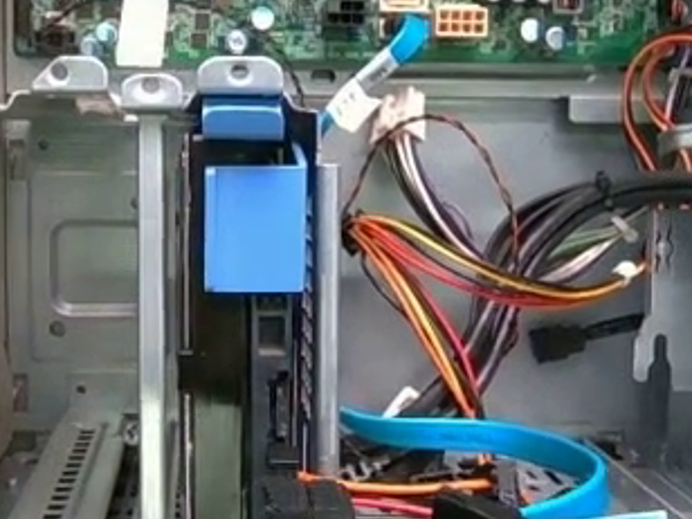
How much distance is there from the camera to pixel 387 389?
0.353 m

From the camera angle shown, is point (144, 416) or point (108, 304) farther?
point (108, 304)

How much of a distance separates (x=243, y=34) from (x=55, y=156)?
84 mm

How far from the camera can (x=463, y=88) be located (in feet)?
1.106

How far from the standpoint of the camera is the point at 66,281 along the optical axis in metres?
0.329

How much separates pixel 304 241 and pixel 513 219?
0.462 ft

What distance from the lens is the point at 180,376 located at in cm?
18.8

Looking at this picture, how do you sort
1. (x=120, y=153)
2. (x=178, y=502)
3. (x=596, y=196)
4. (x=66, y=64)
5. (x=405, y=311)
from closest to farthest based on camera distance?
1. (x=66, y=64)
2. (x=178, y=502)
3. (x=405, y=311)
4. (x=596, y=196)
5. (x=120, y=153)

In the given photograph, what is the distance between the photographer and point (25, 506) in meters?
0.251

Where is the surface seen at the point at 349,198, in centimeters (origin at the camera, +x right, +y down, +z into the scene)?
(0.1, -2.3, 33.5)

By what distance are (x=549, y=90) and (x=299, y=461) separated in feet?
0.657

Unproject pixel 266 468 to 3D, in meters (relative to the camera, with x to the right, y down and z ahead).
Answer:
(-0.017, 0.044, 0.194)

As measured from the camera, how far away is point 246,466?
0.192 m

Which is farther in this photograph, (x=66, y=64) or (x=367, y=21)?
(x=367, y=21)

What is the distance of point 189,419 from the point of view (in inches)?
7.49

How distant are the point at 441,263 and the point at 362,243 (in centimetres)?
3.1

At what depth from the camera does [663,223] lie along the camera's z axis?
300 mm

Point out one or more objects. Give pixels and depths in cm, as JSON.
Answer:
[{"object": "disk", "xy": [259, 302], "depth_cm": 18.9}]
